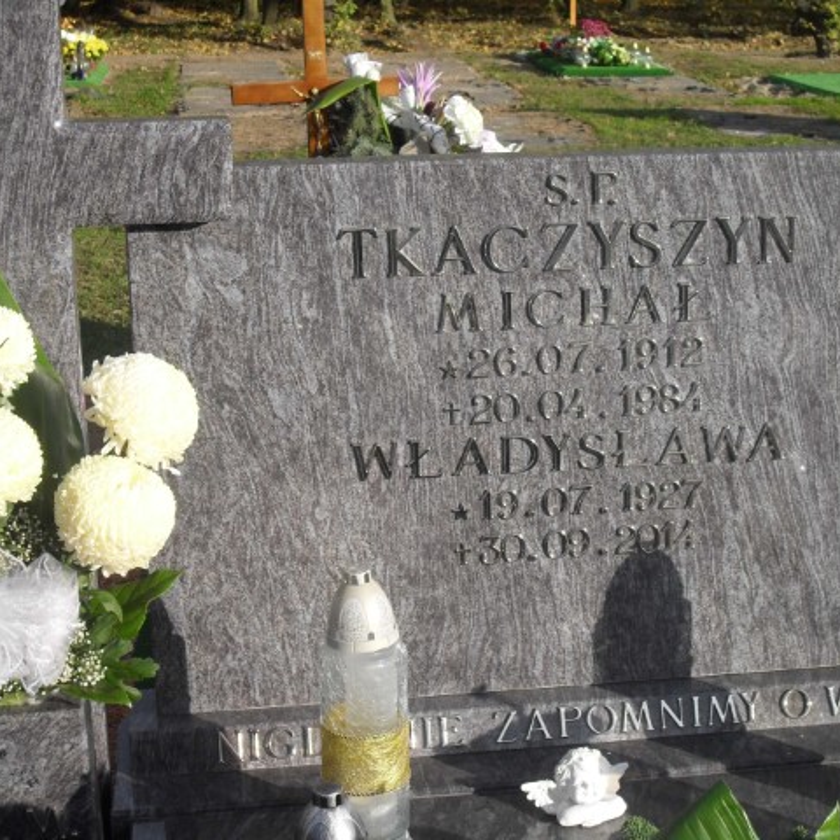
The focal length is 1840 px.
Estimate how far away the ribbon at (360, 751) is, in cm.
204.7
